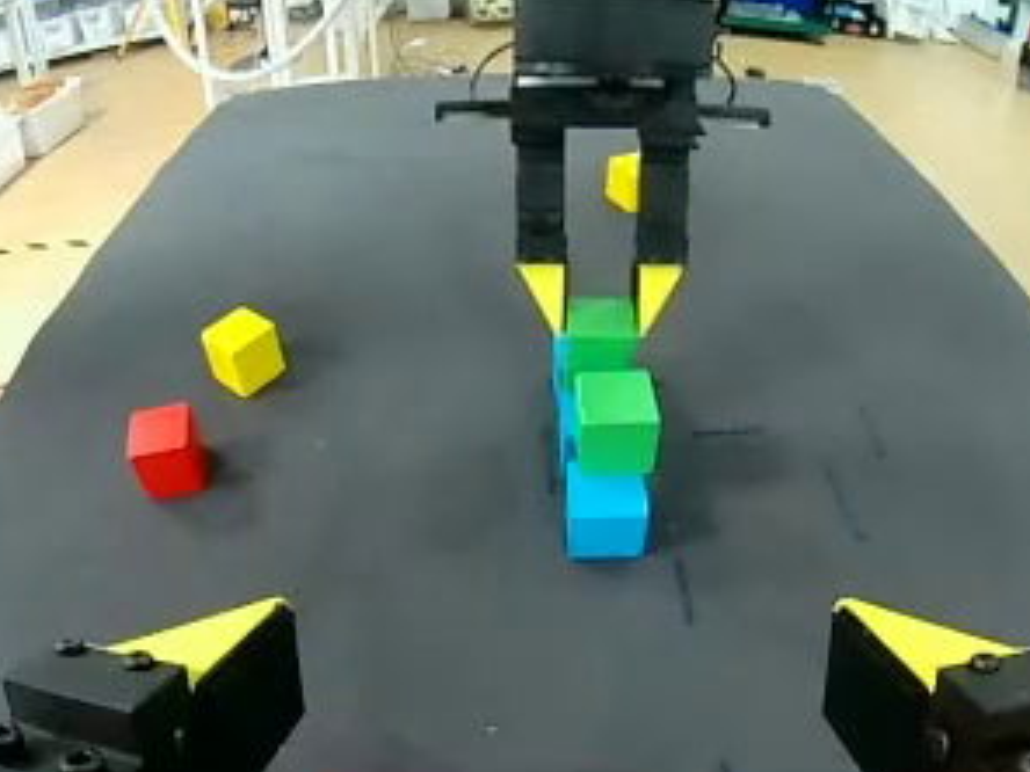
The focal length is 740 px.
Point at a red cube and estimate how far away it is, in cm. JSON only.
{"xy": [168, 464], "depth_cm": 28.9}
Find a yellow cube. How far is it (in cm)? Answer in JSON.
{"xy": [238, 342], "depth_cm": 34.6}
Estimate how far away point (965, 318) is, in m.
0.434
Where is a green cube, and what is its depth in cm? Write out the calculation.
Location: (617, 405)
Edges: (617, 373), (617, 474)
Size in pixels = 474 - 373 = 101 px
Real size ≈ 3.9 cm
Depth = focal length · real size / size in pixels = 740 · 3.9 / 101 = 28.6 cm
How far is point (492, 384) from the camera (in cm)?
37.4
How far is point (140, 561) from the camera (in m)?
0.273
